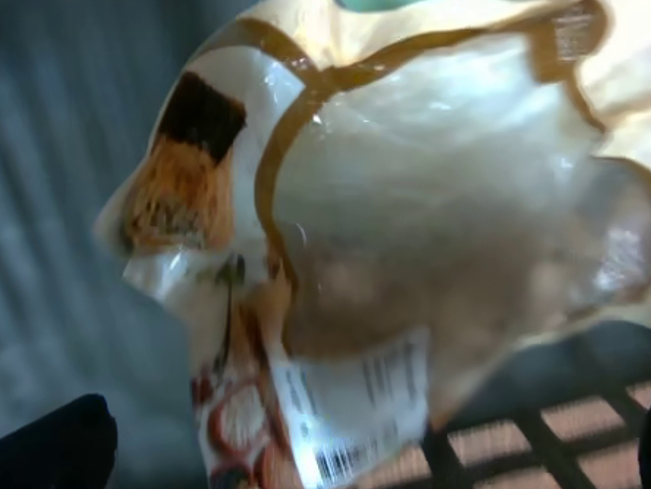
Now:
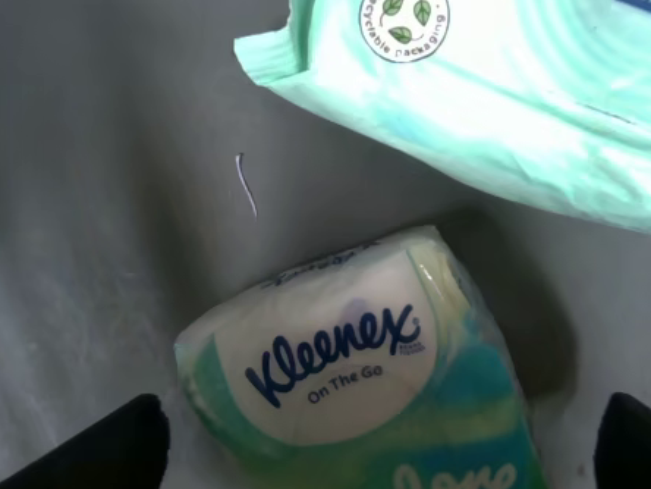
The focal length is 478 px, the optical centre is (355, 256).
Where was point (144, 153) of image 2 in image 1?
[178, 39]
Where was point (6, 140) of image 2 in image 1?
[70, 23]
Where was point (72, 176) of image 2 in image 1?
[122, 54]
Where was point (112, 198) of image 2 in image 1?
[152, 72]
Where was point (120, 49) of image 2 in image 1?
out of view
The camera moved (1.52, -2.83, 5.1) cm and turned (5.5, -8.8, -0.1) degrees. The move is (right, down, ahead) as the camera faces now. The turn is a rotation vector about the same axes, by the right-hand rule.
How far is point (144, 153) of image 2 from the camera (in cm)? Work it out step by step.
Match in image 1: (178, 39)
Lens distortion: small
Without the rotation = (178, 39) rotated by (-5.5, 8.8, 0.1) degrees = (263, 100)
Shift in x = 263 - 144 = 119 px
Pixels from centre = 263 - 355 = -92 px
Depth = (focal length * move right - pixels from centre * move ahead) / shift = (478 * 1.52 - (-92) * 5.1) / 119 = (726.56 - (-469.2)) / 119 = 1195.76 / 119 = 10.0 cm
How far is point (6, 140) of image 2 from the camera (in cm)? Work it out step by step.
Match in image 1: (70, 23)
Lens distortion: small
Without the rotation = (70, 23) rotated by (-5.5, 8.8, 0.1) degrees = (171, 91)
Shift in x = 171 - 6 = 165 px
Pixels from centre = 171 - 355 = -184 px
Depth = (focal length * move right - pixels from centre * move ahead) / shift = (478 * 1.52 - (-184) * 5.1) / 165 = (726.56 - (-938.4)) / 165 = 1664.96 / 165 = 10.1 cm
